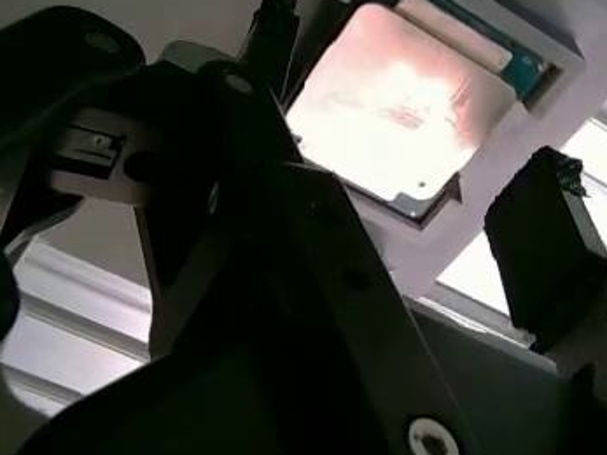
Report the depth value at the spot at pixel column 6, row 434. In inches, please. 2.5 inches
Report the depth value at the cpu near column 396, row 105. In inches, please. 6.2 inches
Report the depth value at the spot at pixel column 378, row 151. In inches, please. 6.5 inches
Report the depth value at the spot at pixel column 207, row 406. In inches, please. 2.7 inches
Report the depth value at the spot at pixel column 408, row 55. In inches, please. 5.8 inches
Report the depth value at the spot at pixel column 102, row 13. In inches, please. 6.5 inches
